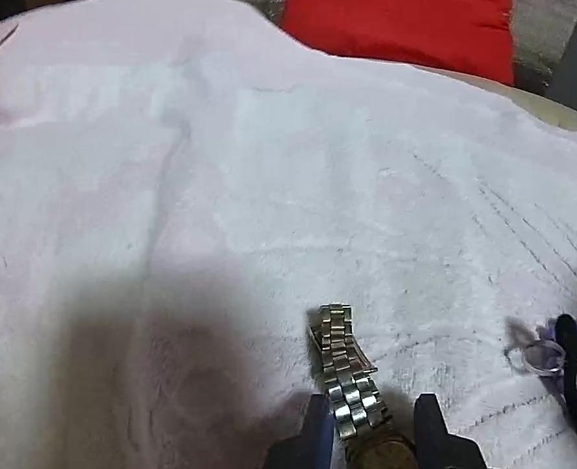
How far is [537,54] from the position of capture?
71.3cm

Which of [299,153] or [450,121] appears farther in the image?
[450,121]

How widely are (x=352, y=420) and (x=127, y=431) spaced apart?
0.079m

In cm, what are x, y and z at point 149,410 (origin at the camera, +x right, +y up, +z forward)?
(-5.1, -5.8, 12.5)

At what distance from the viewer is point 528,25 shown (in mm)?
677

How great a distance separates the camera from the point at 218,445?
0.116 m

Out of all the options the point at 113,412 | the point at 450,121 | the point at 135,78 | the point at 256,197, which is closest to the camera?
the point at 113,412

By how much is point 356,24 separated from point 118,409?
60.4cm

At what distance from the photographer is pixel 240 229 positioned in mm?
195

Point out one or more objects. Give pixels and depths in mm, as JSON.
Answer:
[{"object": "white cloth", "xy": [239, 196], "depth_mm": 216}, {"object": "wristwatch", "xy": [363, 417], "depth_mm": 117}]

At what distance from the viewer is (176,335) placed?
14.8 cm

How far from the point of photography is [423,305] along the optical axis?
0.160 meters

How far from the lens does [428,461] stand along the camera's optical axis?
8.0 cm

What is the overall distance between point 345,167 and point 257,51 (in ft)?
0.721

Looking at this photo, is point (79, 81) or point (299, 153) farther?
point (79, 81)

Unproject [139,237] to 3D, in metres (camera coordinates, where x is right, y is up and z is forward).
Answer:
(-0.075, 0.001, 0.192)

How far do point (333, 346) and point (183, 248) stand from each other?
3.43 inches

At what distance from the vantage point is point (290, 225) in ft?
0.649
